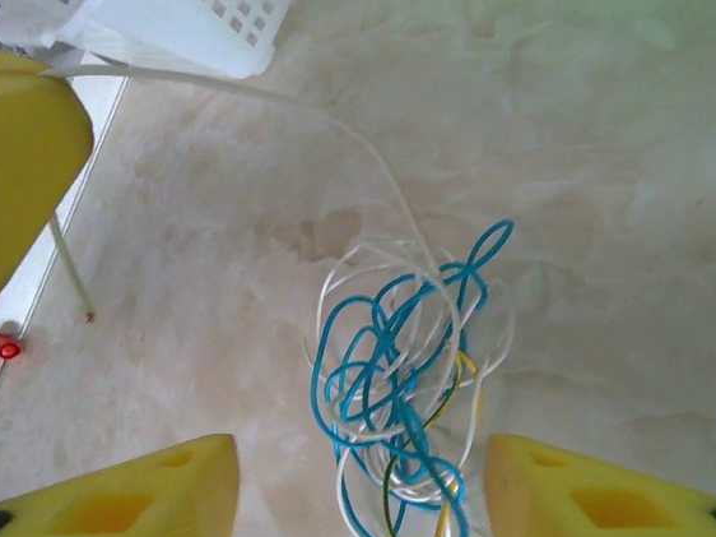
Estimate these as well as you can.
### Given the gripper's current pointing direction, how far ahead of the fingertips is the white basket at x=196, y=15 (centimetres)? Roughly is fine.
Approx. 22 cm

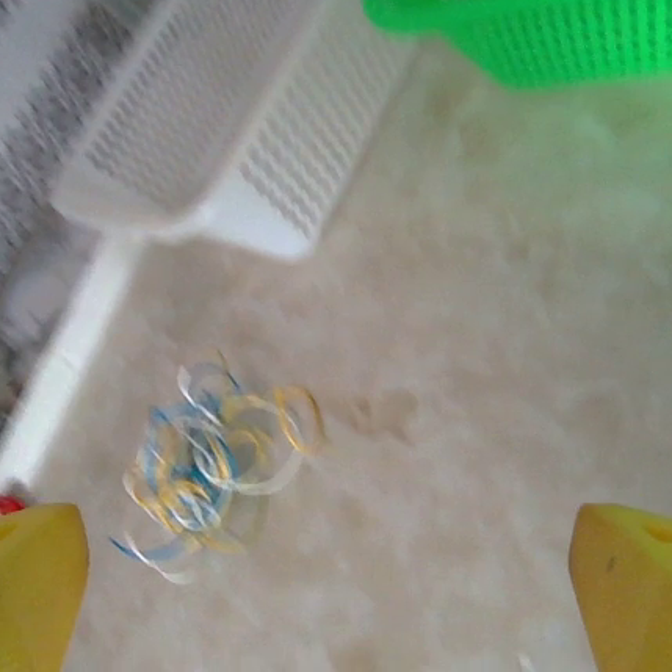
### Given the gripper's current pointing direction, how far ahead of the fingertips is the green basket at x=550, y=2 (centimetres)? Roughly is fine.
Approx. 21 cm

